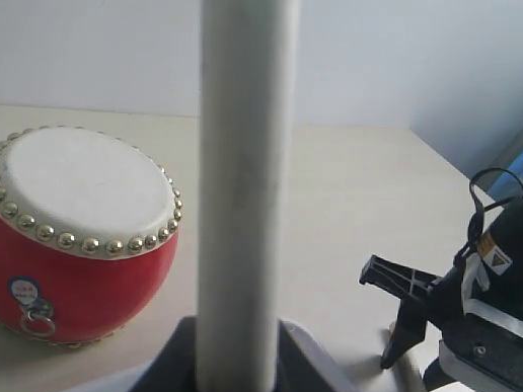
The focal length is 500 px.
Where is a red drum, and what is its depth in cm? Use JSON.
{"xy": [72, 215], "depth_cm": 30.7}
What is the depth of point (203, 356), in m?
0.079
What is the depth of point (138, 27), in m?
0.562
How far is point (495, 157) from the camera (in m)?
1.382
